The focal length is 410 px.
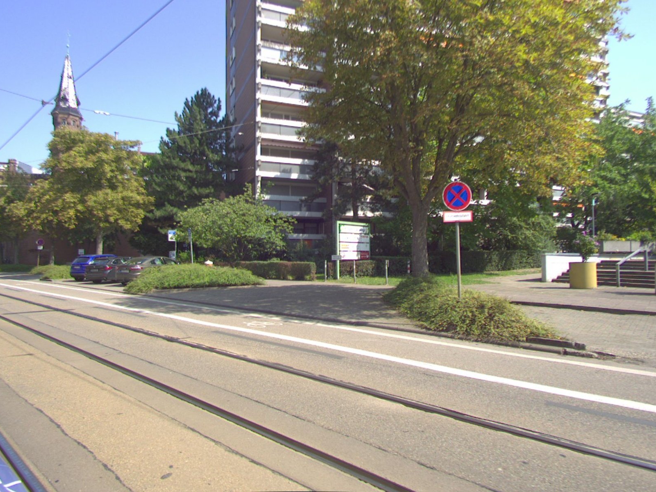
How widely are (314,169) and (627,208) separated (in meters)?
22.9

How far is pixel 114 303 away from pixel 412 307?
37.6 feet

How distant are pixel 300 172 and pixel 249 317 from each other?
2238 cm

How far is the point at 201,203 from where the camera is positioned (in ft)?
106

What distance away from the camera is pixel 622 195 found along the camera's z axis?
30.8m

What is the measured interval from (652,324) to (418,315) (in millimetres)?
4988

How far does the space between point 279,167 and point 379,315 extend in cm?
2111

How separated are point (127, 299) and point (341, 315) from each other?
10601 mm

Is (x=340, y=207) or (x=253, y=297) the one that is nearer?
(x=253, y=297)

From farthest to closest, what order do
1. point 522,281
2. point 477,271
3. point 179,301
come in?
1. point 477,271
2. point 522,281
3. point 179,301

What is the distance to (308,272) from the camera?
2089 centimetres

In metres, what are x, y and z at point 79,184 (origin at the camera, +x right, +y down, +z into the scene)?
(-18.40, -4.43, 29.18)

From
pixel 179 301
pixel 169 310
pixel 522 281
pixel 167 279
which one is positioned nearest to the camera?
pixel 169 310

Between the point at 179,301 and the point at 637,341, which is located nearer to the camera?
the point at 637,341

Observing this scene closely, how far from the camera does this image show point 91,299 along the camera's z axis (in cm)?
1721

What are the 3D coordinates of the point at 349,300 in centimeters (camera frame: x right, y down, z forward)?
(73, 183, 1423)

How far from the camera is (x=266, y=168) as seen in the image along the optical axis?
2972 centimetres

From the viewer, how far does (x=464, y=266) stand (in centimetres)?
2410

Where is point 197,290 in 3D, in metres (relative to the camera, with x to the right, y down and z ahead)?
(-5.65, 1.85, 17.42)

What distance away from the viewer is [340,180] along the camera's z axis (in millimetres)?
25868

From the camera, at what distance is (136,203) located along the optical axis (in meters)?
29.0

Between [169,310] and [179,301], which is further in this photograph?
[179,301]

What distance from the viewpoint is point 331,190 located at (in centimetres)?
3060
